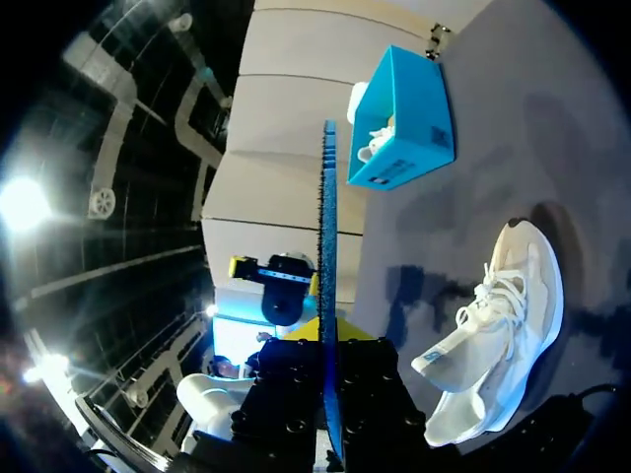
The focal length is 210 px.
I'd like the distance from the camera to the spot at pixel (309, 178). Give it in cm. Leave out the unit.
174
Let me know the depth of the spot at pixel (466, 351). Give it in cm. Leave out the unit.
13
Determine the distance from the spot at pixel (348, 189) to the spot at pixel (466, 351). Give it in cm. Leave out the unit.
172
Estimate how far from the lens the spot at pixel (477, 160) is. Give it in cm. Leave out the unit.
27
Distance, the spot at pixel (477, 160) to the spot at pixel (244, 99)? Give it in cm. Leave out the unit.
202
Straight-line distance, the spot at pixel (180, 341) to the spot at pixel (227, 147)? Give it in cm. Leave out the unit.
599
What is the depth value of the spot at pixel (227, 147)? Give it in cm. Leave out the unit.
170
